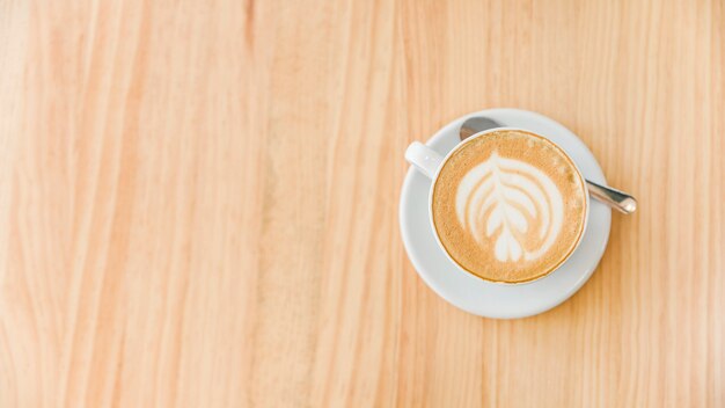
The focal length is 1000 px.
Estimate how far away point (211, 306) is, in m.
0.73
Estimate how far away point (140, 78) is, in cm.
75.7
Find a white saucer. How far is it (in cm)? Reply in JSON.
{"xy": [474, 285], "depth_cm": 69.7}
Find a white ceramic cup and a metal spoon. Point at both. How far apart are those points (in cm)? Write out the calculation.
White ceramic cup: at (438, 162), depth ≈ 67.9 cm
Metal spoon: at (594, 188), depth ≈ 67.6 cm
Difference across the image ≈ 10.7 cm
Depth difference = 67.9 - 67.6 = 0.3 cm
Total distance = sqrt(difference across the image^2 + depth difference^2) = sqrt(10.7^2 + 0.3^2) = 10.7 cm
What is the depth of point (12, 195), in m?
0.76
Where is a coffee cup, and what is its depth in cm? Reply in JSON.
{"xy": [505, 204], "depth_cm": 66.4}
